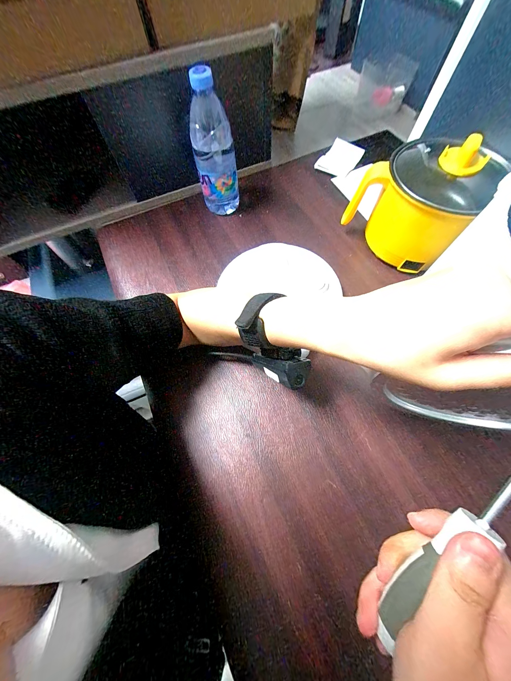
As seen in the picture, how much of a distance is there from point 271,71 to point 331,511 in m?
0.729

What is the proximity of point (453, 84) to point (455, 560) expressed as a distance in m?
0.620

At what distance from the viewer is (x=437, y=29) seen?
0.528 metres

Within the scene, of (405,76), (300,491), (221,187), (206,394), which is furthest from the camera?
(405,76)

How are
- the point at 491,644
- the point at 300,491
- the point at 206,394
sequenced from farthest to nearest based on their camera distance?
the point at 206,394 → the point at 300,491 → the point at 491,644

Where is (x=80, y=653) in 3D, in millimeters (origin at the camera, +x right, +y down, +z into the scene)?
(-94, 167, 127)

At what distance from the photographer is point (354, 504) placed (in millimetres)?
283

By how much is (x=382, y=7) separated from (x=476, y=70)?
0.430m

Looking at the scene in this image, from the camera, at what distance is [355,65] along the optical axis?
2.403 ft

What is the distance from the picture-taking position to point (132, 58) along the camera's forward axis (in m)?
0.338

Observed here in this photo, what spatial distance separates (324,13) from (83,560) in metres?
1.316

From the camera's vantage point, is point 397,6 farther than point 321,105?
No

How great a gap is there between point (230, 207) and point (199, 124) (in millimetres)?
141

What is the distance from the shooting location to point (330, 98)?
2.394ft

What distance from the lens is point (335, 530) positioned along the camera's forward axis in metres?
0.273

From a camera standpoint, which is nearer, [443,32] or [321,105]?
[443,32]

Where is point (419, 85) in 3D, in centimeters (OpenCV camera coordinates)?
(41.7, -64.8, 60.5)

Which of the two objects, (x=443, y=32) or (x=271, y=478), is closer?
(x=271, y=478)

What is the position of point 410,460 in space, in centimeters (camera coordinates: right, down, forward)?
(19.4, 14.9, 29.7)

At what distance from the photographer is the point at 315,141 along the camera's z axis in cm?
67.1

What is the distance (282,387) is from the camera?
0.344 meters

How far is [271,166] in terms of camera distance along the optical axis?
551mm

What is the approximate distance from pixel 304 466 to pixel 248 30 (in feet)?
2.173
